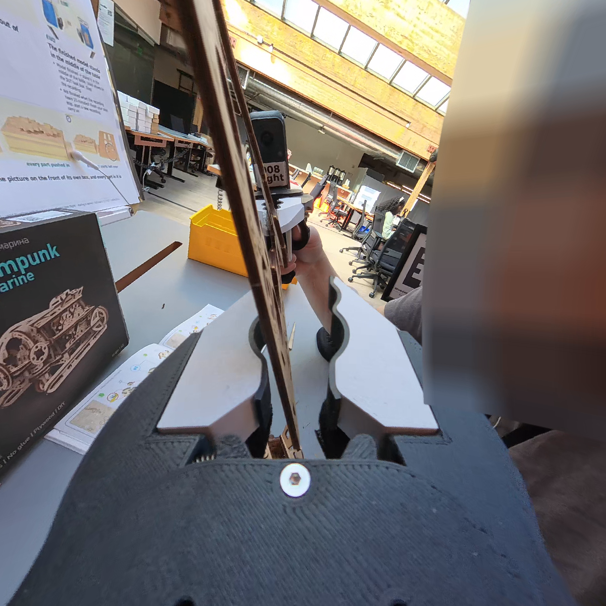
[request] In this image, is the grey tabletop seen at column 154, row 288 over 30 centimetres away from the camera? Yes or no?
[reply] yes
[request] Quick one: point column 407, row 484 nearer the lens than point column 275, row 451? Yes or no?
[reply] yes
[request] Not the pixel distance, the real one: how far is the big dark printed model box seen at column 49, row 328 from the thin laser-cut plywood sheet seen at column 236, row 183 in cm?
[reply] 26.7 centimetres
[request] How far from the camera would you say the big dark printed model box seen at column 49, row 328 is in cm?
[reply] 22.3 centimetres
